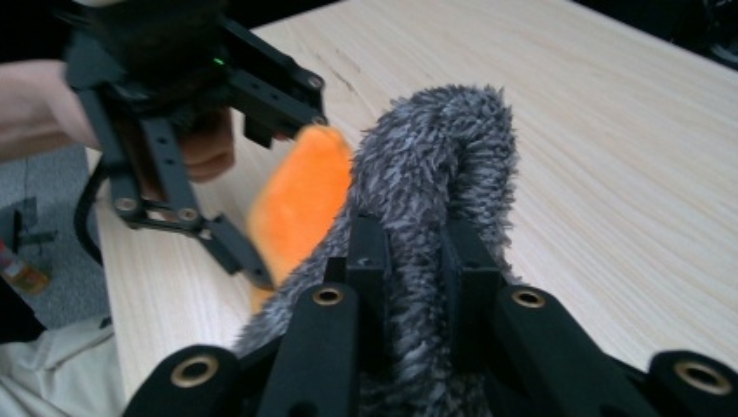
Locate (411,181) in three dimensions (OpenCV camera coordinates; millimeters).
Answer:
(11, -7, 95)

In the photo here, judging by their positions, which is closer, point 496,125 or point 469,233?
point 469,233

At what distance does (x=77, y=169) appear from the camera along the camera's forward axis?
1.317 meters

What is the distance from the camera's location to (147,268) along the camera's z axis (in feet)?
0.911

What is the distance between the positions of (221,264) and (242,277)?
0.121 meters

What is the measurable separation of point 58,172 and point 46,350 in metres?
1.270

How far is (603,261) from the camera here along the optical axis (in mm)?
259

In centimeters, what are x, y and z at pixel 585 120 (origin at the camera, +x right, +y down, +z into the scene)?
(20.1, -8.1, 34.9)

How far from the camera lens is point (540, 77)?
15.52 inches

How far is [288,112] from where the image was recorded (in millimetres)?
177

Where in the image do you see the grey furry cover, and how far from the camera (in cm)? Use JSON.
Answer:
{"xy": [436, 157], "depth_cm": 9.7}

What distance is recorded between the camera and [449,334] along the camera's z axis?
0.080m

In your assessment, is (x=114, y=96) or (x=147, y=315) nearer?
(x=114, y=96)

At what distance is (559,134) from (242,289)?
297 mm

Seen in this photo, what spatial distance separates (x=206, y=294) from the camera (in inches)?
10.31

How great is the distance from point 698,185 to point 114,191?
38.8 cm

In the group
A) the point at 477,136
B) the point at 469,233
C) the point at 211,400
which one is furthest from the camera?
the point at 477,136

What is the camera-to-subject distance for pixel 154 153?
154 mm
